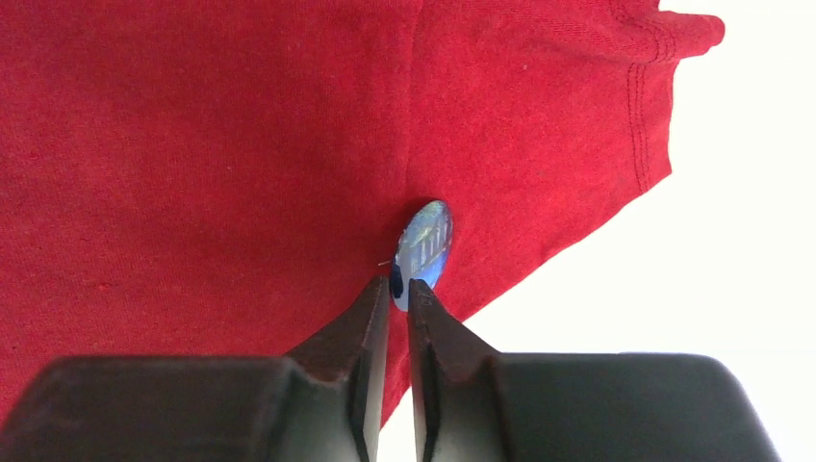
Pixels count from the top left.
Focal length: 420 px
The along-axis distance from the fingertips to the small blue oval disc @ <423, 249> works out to 0.5 inches.
